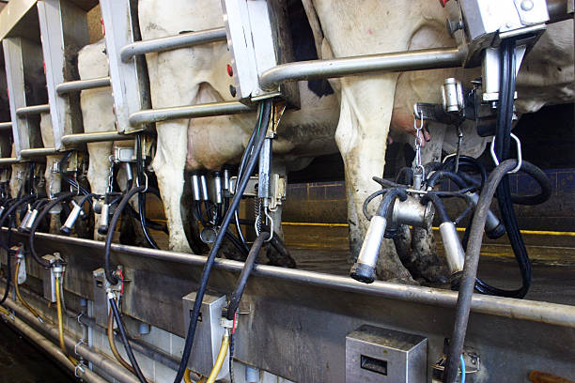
What's the grasp width for the metal rod seen at <361, 65> in meters?
0.04 m
Guess how far the metal rod seen at <361, 65> is from the lens. I need it in meters.
1.64 m
From the camera's point of view, which is nearer: the metal junction box seen at <207, 333> or the black rubber hose seen at <111, 232>?
the metal junction box
If I drew a straight line from the metal rod seen at <361, 65> to the metal junction box seen at <207, 333>, how long would it be in meters?
0.89 m
Quick question, how long is the metal junction box seen at <207, 333> in meters?
0.24 m
